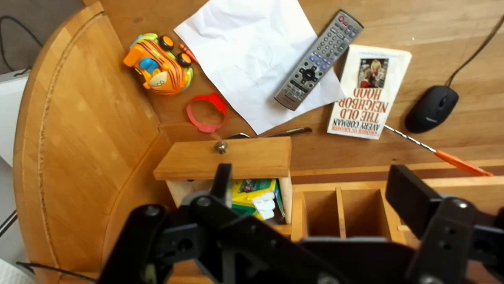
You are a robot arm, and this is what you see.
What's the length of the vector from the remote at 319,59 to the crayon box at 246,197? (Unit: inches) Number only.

10.7

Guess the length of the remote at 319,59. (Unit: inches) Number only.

7.5

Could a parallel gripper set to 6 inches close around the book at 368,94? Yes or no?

yes

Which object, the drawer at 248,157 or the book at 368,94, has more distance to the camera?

book

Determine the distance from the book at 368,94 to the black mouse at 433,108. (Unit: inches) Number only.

4.7

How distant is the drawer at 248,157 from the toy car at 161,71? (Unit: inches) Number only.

9.6

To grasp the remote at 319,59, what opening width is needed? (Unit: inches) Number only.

2.1

